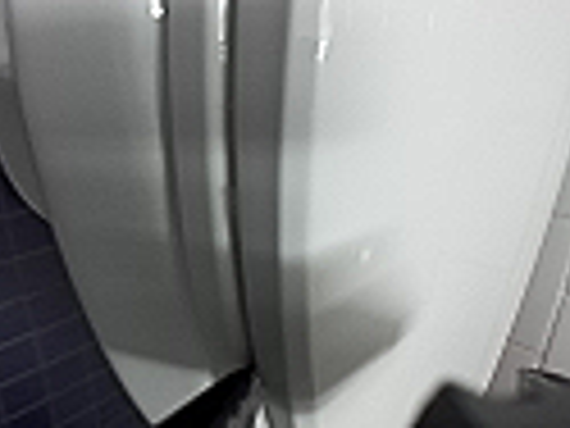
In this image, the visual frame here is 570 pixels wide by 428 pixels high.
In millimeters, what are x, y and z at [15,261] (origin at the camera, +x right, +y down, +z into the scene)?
(-312, 56, 491)

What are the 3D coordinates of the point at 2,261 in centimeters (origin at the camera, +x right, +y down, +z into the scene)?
(-32.1, 5.5, 48.1)

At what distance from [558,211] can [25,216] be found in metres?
0.58

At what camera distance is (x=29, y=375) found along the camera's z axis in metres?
0.53

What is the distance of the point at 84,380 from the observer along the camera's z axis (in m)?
0.58

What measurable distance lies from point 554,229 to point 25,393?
25.50 inches

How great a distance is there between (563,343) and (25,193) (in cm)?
59.5

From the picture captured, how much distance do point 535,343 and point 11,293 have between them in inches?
23.52

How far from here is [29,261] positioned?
50.2 cm

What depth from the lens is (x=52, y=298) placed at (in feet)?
1.74

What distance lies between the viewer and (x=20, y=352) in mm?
515

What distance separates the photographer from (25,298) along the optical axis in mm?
507

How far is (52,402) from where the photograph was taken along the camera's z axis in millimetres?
556

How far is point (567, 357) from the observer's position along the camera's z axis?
0.40m

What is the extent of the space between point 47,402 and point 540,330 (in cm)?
61.5

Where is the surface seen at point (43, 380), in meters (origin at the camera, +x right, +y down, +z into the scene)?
(-0.313, 0.217, 0.542)

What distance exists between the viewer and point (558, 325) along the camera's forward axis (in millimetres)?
401
